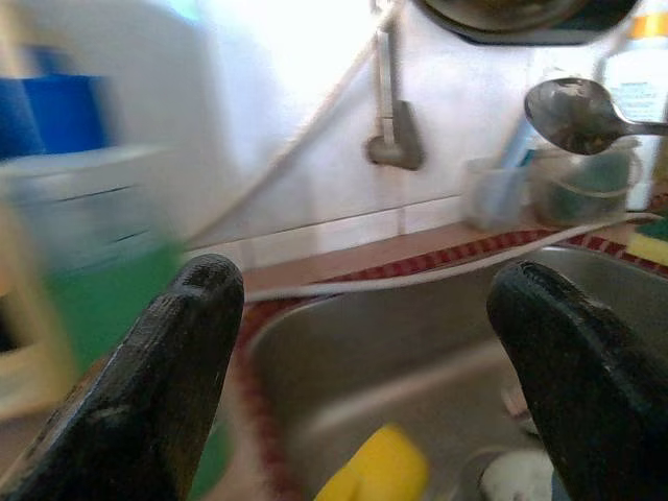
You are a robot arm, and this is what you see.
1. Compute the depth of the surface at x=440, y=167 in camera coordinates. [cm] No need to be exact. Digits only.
50
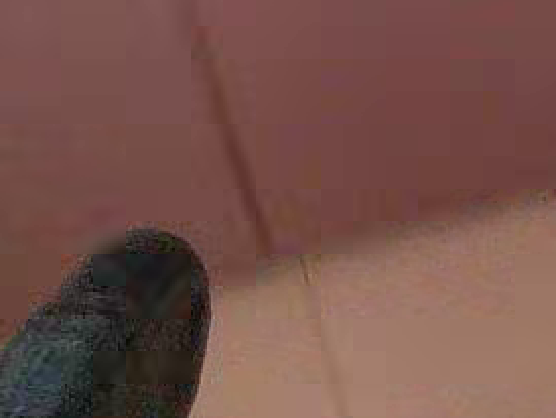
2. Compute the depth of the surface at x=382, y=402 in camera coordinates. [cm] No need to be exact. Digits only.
81
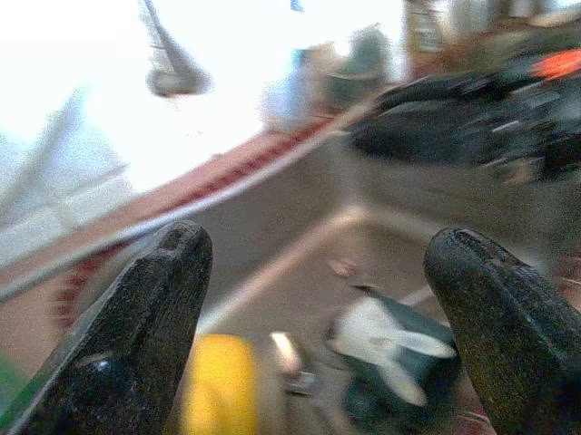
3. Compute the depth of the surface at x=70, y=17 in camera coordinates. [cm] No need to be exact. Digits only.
34
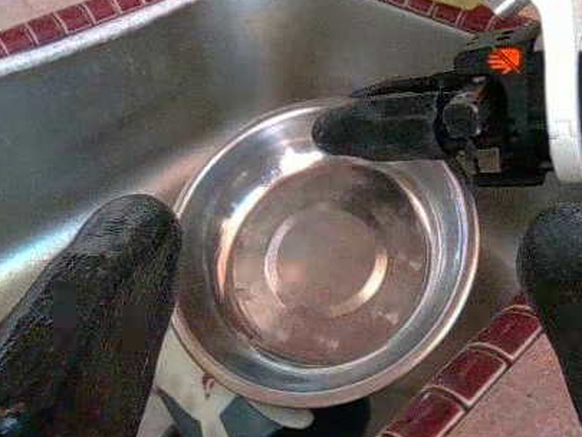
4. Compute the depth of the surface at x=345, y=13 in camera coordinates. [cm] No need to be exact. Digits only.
39
